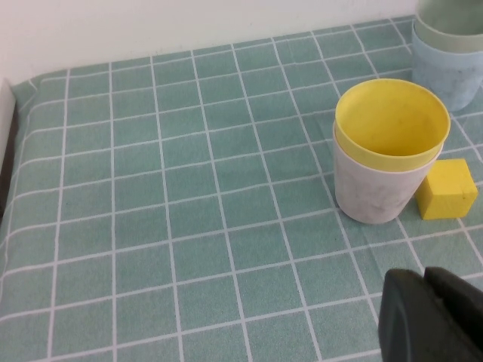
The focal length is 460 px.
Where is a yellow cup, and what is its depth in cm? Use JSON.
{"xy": [391, 122], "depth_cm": 36.9}
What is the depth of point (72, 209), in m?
0.43
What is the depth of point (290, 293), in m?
0.36
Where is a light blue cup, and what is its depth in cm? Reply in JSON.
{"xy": [451, 75], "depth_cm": 42.8}
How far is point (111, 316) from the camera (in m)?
0.36
